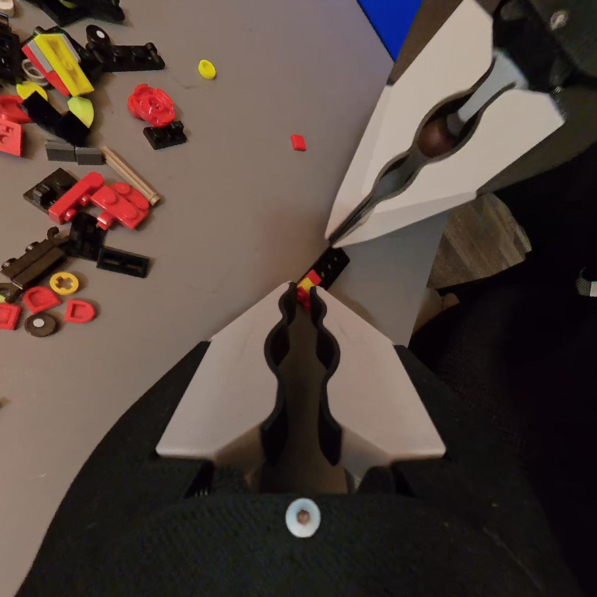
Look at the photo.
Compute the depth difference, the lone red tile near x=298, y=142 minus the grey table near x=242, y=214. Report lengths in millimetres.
~27 millimeters
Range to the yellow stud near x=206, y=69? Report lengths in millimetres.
~158 millimeters
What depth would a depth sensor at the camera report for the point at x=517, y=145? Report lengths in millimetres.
~122 millimeters
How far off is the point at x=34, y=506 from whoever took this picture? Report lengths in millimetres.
~89 millimeters
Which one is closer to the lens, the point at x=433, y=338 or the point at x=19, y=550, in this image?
the point at x=19, y=550
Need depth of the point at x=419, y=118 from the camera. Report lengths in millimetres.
~125 millimeters
